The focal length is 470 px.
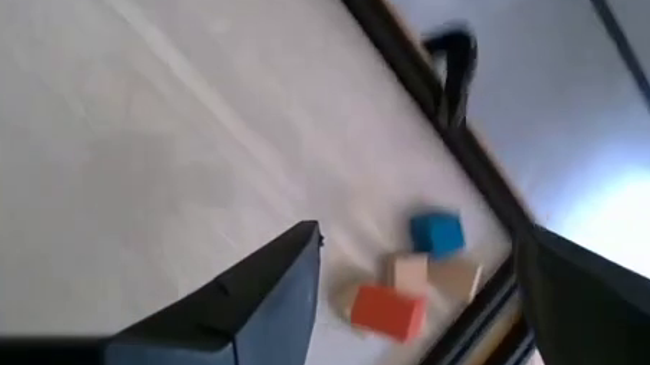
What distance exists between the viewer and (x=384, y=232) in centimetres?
37.7

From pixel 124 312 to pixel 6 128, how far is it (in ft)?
0.431

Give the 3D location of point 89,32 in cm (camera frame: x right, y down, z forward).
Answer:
(-14.4, -9.3, 30.1)

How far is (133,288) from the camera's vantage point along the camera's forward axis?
0.318 m

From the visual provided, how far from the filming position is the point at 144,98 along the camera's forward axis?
313 mm

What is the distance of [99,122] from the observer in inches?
12.04

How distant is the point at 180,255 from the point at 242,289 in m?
0.268

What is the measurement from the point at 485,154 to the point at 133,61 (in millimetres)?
279

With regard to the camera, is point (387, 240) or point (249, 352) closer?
point (249, 352)

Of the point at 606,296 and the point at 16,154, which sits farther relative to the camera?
the point at 16,154

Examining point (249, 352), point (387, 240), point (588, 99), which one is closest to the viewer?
point (249, 352)

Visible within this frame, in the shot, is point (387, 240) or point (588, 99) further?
point (588, 99)

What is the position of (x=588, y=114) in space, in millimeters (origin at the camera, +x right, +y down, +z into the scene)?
(998, -258, 1668)

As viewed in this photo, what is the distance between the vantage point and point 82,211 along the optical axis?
0.306 m

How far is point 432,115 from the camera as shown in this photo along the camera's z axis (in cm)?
38.0

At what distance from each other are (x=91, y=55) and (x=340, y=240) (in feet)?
0.685

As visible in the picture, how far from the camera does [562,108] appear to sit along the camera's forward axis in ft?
5.306

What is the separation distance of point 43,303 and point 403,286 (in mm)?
241

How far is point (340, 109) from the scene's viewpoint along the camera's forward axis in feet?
1.174

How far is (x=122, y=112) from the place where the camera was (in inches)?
12.19

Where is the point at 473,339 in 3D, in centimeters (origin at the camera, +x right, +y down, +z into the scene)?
(12.8, 13.5, 39.5)

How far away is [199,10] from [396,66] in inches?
5.89

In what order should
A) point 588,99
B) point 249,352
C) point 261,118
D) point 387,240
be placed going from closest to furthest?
point 249,352
point 261,118
point 387,240
point 588,99
